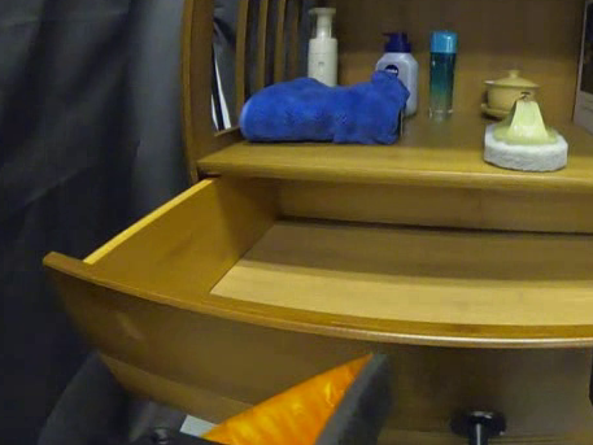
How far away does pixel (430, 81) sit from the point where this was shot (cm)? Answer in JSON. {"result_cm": 56.9}
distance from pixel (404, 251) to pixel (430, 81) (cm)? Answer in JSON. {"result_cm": 30.6}
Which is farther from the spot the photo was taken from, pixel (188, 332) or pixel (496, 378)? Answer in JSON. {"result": "pixel (188, 332)"}
